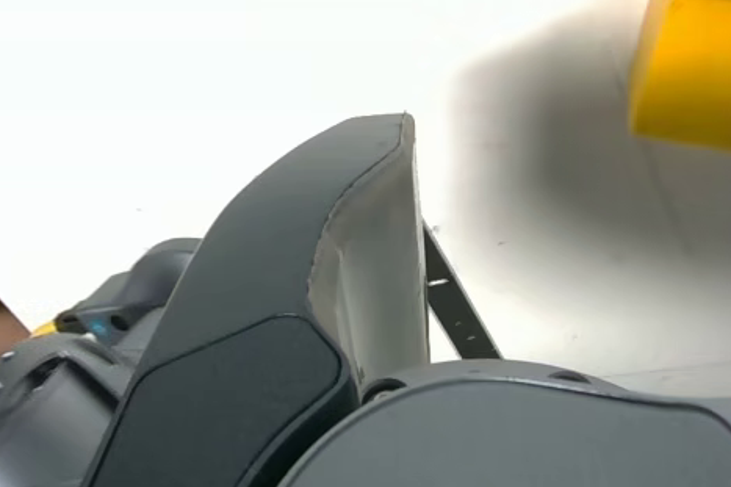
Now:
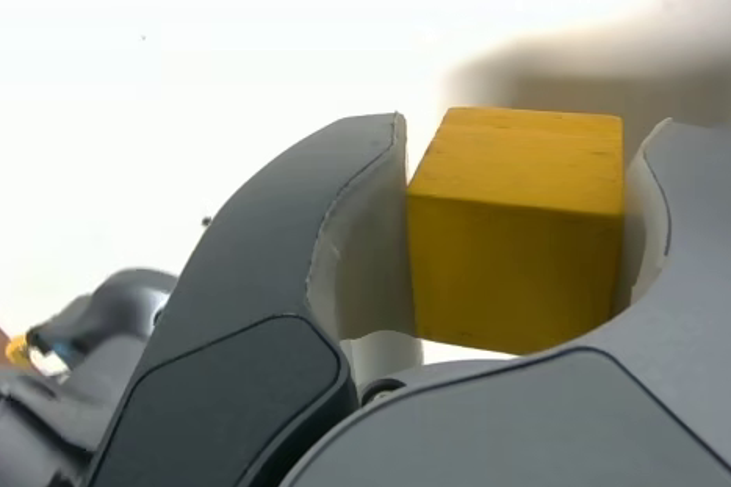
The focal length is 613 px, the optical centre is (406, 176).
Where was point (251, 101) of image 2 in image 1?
[322, 41]
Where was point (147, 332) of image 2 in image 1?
hidden
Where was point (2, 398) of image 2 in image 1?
[62, 362]
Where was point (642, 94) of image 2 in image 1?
hidden
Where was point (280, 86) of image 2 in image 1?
[356, 23]
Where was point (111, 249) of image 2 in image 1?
[153, 219]
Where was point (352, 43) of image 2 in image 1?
out of view
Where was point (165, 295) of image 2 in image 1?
hidden
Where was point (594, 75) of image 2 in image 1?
out of view
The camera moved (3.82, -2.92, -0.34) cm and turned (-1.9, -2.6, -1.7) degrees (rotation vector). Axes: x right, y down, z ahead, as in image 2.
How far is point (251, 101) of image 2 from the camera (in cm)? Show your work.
Same point in image 1: (322, 41)
Lens distortion: small
With the camera's turn undone = (322, 41) rotated by (1.9, 2.6, 1.7) degrees = (354, 18)
Shift in x = 354 − 251 = 103 px
Pixels from centre = 354 − 406 = -52 px
Depth = (focal length × move right − pixels from centre × move ahead) ÷ shift = (613 × 3.82 − (-52) × (-0.34)) ÷ 103 = (2341.66 − 17.68) ÷ 103 = 2323.98 ÷ 103 = 22.6 cm
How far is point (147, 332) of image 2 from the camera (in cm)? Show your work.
Same point in image 1: hidden, so can't triangulate
Depth by eye ≈ 29.6 cm
